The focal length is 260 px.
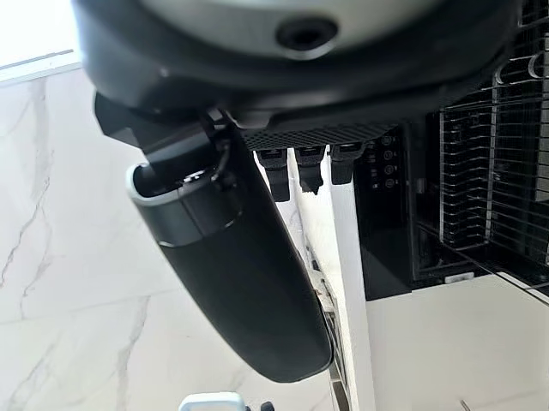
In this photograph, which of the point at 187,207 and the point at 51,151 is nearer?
the point at 187,207

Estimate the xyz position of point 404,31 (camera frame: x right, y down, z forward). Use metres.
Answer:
(0.023, -0.033, 0.047)

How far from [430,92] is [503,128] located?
0.55 metres

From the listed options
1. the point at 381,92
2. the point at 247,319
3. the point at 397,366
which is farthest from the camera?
the point at 397,366

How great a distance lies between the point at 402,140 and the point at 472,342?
50.7cm

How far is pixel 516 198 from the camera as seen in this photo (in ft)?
1.59

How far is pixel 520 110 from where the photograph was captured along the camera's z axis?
1.428 ft

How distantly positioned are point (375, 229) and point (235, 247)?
0.46m

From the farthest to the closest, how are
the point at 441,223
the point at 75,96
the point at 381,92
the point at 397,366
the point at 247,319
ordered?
1. the point at 75,96
2. the point at 397,366
3. the point at 441,223
4. the point at 247,319
5. the point at 381,92

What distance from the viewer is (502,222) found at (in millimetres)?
497

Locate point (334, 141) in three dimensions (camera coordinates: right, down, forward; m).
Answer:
(0.023, -0.028, 0.099)

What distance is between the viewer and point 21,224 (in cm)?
92.2

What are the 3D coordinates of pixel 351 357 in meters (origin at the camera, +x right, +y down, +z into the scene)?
(0.166, 0.311, 0.562)

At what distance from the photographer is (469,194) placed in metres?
0.49

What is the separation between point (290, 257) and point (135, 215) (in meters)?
1.02

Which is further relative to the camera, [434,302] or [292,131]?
[434,302]

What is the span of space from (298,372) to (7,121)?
123.5 centimetres

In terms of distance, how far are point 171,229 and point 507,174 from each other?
2.013 feet

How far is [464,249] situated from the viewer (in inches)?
20.31

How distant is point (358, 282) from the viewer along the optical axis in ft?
1.63

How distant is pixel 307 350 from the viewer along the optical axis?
0.10m

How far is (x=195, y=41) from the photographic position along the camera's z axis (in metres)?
0.04

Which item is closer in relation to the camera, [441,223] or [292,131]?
[292,131]
